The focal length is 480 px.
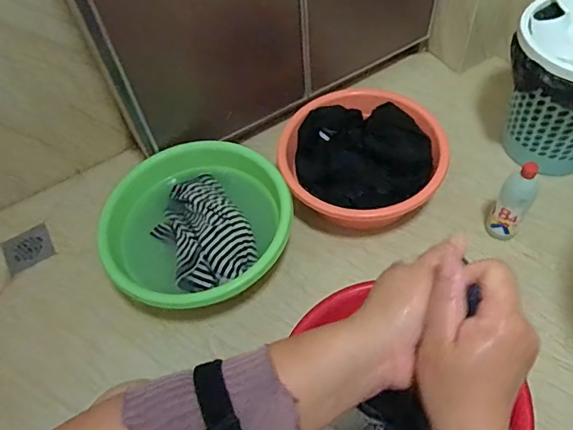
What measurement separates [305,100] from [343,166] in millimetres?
215

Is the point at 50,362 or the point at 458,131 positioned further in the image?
the point at 458,131

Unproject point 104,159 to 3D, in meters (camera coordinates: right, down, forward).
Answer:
(-0.444, -0.136, 1.180)

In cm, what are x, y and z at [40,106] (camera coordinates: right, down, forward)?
(-51.0, -22.5, 100.9)

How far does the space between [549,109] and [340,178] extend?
0.413 metres

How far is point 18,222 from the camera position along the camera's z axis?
1159 millimetres

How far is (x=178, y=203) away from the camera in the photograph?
3.274ft

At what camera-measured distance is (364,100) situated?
105.8cm

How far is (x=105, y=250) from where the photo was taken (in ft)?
2.939

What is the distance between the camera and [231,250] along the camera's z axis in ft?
3.011

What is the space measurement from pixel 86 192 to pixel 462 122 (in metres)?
0.910

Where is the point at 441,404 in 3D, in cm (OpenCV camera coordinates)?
(10.0, 12.2, 30.3)

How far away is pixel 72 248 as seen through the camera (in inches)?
42.52

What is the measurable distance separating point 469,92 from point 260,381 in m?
1.079

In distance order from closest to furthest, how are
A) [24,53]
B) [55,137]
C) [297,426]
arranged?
[297,426] → [24,53] → [55,137]

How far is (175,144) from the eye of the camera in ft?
3.427

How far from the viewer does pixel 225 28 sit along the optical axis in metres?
0.946

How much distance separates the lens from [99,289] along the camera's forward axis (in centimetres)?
101.9

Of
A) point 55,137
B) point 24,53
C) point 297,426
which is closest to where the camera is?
point 297,426

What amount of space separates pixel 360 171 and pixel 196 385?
0.721 metres

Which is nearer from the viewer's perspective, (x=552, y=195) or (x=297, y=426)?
(x=297, y=426)

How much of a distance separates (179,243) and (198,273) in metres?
0.076

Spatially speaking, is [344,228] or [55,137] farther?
[55,137]
